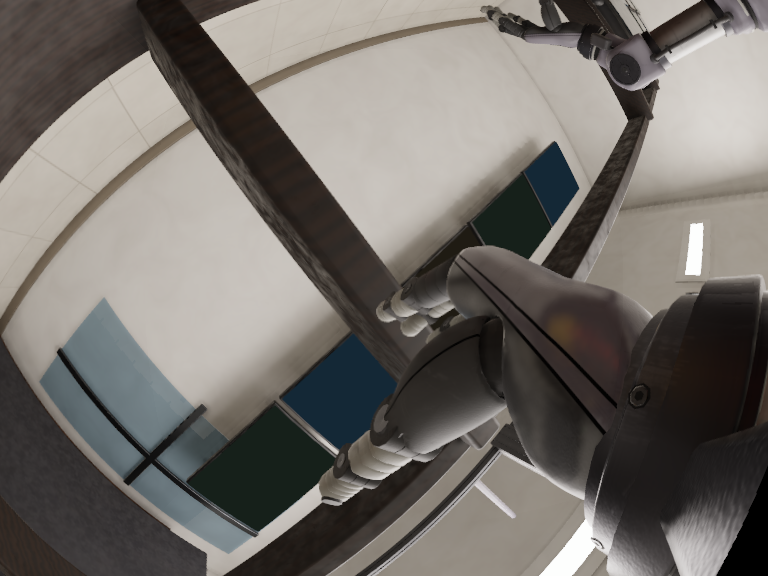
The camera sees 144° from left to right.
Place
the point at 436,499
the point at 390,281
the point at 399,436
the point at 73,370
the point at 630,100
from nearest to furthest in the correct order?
1. the point at 399,436
2. the point at 390,281
3. the point at 630,100
4. the point at 73,370
5. the point at 436,499

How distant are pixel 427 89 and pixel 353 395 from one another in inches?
104.38

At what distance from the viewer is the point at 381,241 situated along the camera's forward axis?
7.290ft

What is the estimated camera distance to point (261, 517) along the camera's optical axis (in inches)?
61.47

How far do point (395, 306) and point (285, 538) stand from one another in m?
0.560

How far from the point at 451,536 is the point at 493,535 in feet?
1.040

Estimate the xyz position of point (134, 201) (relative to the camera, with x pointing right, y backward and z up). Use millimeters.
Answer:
(-1659, -1492, 575)

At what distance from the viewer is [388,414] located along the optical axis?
9.5 cm

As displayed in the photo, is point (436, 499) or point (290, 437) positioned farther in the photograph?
point (436, 499)

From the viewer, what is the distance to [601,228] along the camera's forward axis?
2.121 ft

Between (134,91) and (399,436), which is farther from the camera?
(134,91)

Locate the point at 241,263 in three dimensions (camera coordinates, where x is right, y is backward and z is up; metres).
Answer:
(-0.923, -1.822, 0.159)

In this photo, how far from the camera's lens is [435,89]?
7.981 ft

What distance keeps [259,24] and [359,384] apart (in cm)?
230.5

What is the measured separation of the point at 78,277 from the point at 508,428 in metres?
2.722

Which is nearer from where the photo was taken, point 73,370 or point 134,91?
point 134,91

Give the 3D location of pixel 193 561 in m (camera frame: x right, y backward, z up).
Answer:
(-1.263, -1.142, -1.814)

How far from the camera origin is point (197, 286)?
5.586ft

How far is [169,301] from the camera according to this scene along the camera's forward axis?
162.2 cm

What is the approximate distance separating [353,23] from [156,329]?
8.726 ft

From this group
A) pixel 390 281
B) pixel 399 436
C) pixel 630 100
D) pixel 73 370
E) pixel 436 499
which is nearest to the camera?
pixel 399 436

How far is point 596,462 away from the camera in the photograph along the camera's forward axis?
37mm

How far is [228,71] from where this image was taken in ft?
0.874
